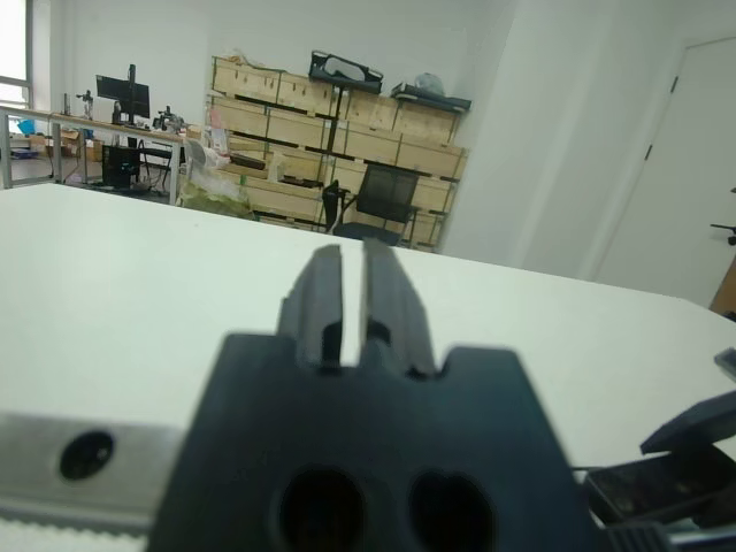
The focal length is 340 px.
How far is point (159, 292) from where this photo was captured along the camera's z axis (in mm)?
328

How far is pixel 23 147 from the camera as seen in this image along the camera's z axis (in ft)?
11.552

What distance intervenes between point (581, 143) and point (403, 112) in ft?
4.439

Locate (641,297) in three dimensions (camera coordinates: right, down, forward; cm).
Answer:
(64.1, 4.3, 73.5)

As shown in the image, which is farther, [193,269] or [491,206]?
[491,206]

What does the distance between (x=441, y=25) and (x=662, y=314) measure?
3.164m

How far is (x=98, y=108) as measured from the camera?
120.86 inches

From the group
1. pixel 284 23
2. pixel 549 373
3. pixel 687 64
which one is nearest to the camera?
pixel 549 373

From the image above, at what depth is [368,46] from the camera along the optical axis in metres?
2.926

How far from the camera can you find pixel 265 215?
2.740 meters

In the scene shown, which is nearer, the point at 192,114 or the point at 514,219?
the point at 514,219

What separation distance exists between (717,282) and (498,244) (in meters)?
1.246

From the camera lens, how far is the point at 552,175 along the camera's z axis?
247.6 cm

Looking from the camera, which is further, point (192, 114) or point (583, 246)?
point (192, 114)

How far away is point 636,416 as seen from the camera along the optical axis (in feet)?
0.937

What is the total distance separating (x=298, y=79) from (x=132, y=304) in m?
2.961

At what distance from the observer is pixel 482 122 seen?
242.8 centimetres

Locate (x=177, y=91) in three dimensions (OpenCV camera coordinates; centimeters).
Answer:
(-165.4, -181.4, 329.1)

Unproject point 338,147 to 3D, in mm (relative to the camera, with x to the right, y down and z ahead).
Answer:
(-74, -1066, 2781)

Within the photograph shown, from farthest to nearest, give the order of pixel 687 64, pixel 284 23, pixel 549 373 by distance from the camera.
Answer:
1. pixel 284 23
2. pixel 687 64
3. pixel 549 373

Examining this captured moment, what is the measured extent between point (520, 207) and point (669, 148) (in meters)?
0.906

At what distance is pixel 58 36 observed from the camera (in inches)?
126.89

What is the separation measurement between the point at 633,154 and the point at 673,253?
33.79 inches
